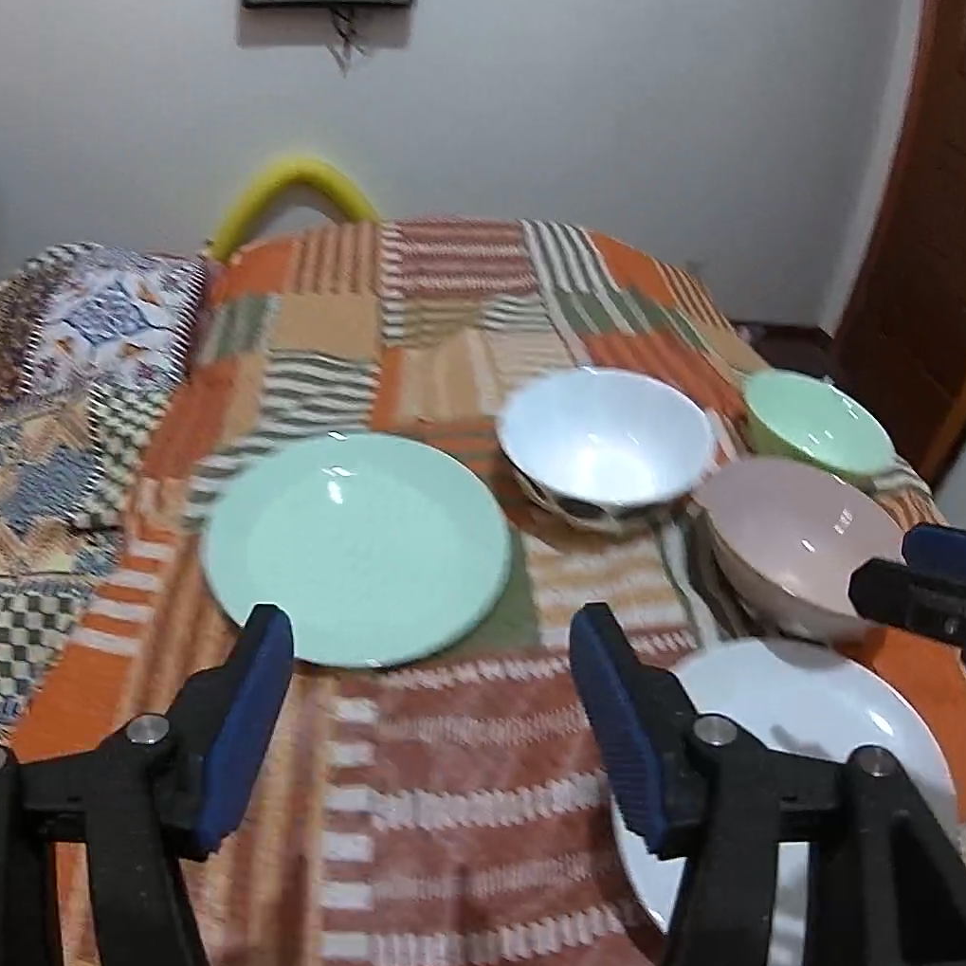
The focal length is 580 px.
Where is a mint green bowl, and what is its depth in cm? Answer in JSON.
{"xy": [818, 423], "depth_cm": 43.8}
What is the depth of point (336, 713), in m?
0.270
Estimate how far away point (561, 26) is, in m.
1.164
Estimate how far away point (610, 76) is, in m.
1.281
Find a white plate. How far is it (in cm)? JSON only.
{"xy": [819, 697], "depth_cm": 24.6}
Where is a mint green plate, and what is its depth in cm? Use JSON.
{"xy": [358, 547], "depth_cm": 35.6}
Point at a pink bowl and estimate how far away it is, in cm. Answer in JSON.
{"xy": [803, 537], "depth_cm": 33.8}
